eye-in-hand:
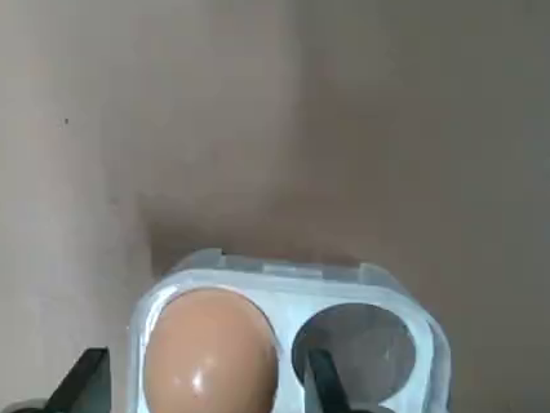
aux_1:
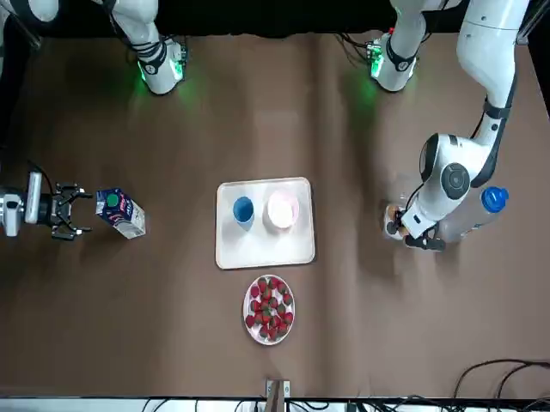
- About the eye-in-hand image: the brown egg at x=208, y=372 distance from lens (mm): 132
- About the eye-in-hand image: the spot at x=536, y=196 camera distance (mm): 185
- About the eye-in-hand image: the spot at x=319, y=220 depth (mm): 186
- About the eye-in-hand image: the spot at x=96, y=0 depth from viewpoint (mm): 172
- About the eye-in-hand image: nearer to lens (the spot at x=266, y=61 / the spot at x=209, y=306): spot at x=209, y=306
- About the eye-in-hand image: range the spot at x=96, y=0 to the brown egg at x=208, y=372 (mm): 132
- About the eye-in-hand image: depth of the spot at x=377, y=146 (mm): 182
